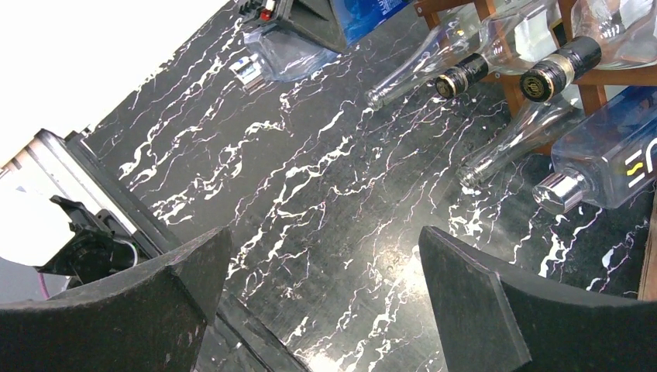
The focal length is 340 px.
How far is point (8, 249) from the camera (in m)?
0.324
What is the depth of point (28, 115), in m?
0.573
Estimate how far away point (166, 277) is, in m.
0.090
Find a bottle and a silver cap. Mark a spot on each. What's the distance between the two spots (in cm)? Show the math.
Bottle: pixel (603, 164), depth ≈ 28.0 cm
Silver cap: pixel (557, 193), depth ≈ 29.5 cm
Gap in the image plane ≈ 3.8 cm
Depth gap = 29.5 − 28.0 = 1.5 cm
Straight-line distance = √(gap in the image plane² + depth gap²) = √(3.8² + 1.5²) = 4.1 cm
